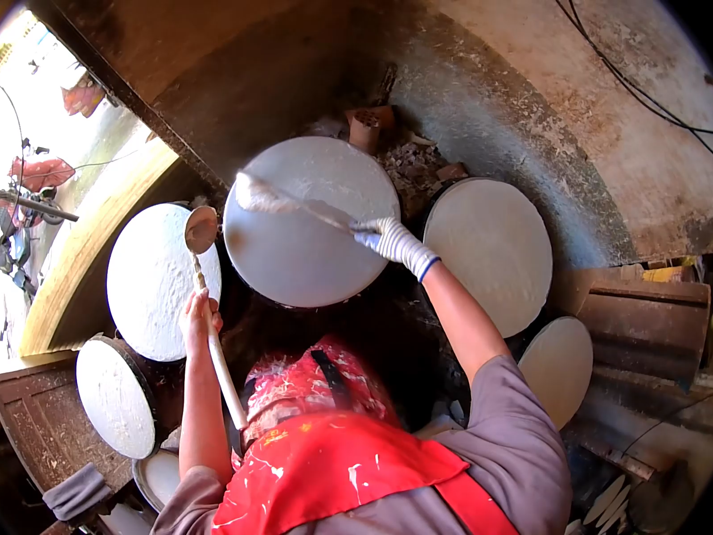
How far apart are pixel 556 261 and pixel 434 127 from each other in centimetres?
64.2

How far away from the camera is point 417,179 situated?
2.998ft

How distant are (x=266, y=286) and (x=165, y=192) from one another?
0.872 meters

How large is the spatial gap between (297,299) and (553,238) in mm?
805

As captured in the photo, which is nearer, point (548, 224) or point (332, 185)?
point (332, 185)

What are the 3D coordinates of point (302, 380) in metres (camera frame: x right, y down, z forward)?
(-0.100, 0.210, 0.470)

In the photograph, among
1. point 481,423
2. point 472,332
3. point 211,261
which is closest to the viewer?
point 481,423

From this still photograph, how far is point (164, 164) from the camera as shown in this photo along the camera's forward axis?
2.799ft

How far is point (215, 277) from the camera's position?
0.530m

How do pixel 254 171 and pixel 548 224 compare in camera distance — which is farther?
pixel 548 224

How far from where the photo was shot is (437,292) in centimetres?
41.4

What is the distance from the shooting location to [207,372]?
13.22 inches

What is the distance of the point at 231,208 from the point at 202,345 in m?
0.310

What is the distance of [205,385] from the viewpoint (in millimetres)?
326

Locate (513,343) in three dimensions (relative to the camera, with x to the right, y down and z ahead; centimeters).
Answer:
(40.4, 18.9, 59.9)

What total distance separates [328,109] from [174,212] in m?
0.721

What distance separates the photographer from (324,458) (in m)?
0.214

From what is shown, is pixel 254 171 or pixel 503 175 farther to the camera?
pixel 503 175

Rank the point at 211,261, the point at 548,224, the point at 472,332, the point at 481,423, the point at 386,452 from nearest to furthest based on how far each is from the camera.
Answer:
the point at 386,452, the point at 481,423, the point at 472,332, the point at 211,261, the point at 548,224

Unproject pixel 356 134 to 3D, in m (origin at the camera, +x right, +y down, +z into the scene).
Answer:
(0.005, -0.453, 0.857)

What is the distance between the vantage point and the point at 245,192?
529 mm

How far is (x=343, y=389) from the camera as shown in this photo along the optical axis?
1.441ft

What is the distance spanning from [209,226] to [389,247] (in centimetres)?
37.1
